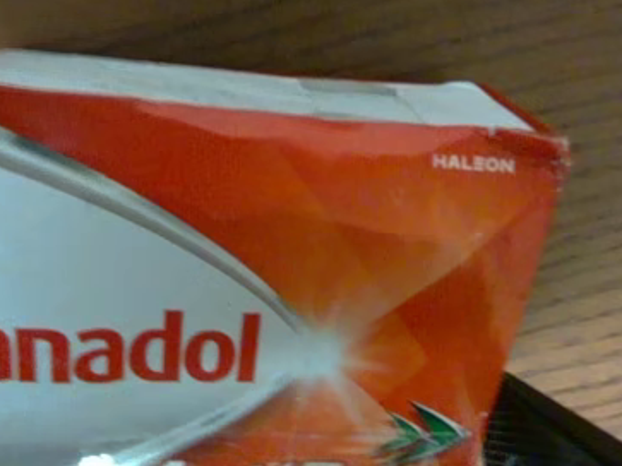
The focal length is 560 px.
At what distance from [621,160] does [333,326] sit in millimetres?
63

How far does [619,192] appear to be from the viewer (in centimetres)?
10.0

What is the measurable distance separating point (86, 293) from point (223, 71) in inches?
1.47

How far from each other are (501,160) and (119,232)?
0.131ft

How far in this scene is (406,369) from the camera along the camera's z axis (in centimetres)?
6.7

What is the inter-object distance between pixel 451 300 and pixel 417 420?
0.02 m

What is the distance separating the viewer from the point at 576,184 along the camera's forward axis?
3.85 inches

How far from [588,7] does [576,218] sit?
1.34 inches

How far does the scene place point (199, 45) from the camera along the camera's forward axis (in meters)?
0.08

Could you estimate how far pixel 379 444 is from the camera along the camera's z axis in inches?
2.75

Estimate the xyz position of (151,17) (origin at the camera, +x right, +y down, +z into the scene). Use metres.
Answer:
(-0.023, -0.031, 0.077)

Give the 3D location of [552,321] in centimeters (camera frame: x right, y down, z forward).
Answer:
(4.3, 1.6, 10.8)

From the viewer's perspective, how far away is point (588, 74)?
91 mm

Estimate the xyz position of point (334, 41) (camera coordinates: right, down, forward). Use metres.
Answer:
(0.003, -0.028, 0.083)

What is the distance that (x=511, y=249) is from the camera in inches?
2.53

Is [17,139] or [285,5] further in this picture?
[285,5]

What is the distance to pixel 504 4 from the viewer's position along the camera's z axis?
3.33 inches

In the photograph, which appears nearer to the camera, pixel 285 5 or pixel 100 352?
pixel 100 352

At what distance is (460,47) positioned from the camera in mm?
86

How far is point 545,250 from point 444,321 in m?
0.04
